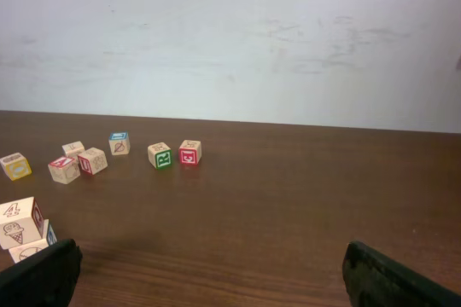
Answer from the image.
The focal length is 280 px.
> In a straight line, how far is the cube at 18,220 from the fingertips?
Close to 21.1 cm.
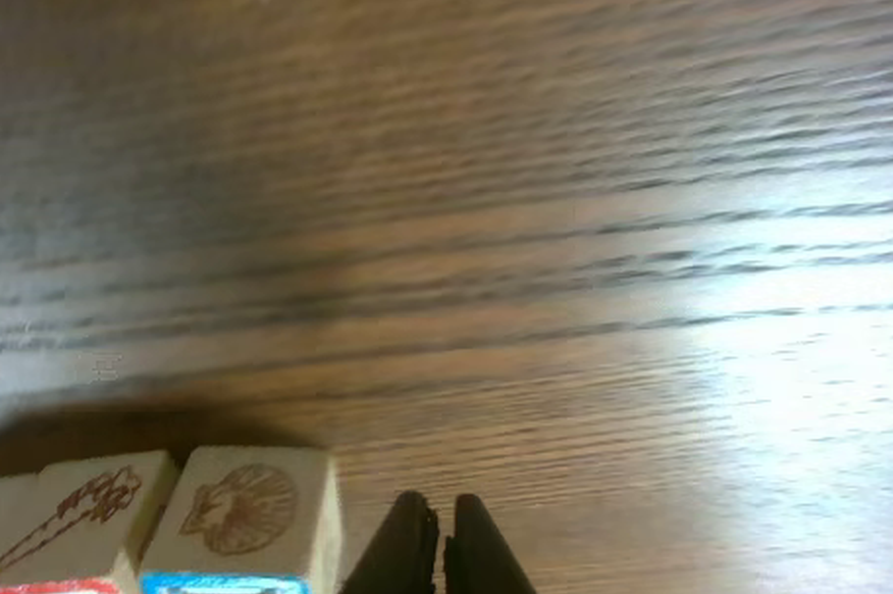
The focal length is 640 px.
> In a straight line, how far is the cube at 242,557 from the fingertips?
Close to 4.1 cm.
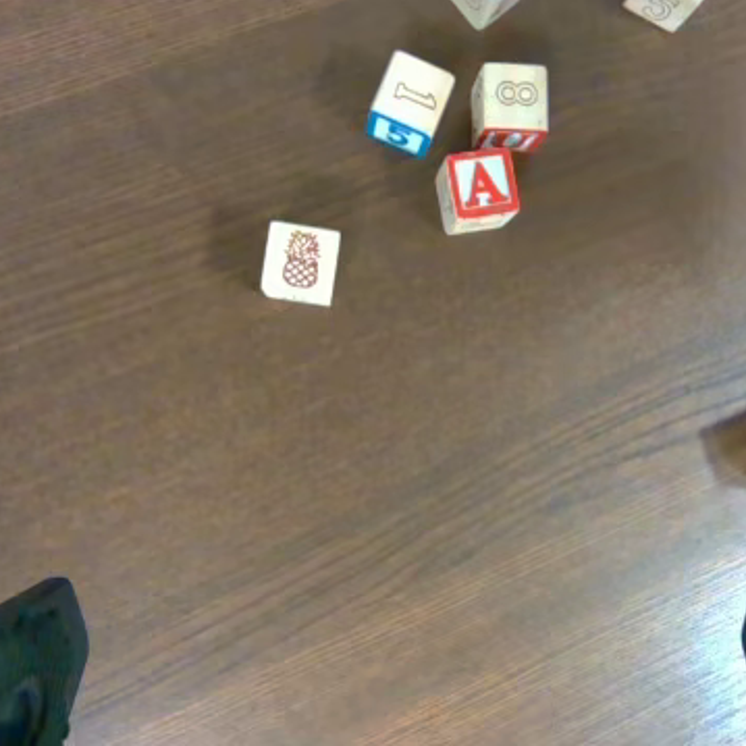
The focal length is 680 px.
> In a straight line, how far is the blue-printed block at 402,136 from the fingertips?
Close to 26.0 cm.
